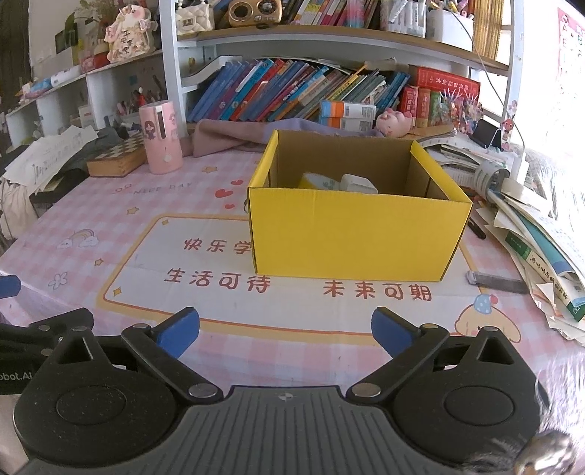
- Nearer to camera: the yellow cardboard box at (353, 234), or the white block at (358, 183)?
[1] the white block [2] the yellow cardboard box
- [2] the yellow cardboard box
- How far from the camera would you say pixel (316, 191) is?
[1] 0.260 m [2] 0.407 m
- [1] 0.260 m
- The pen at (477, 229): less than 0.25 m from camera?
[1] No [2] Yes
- [1] No
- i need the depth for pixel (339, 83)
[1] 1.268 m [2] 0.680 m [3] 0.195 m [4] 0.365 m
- [2] 0.680 m
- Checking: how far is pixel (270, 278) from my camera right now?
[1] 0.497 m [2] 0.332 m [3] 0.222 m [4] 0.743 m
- [2] 0.332 m
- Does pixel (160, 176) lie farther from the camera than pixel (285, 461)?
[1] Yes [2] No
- [1] Yes
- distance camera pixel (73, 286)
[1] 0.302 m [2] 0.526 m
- [1] 0.302 m
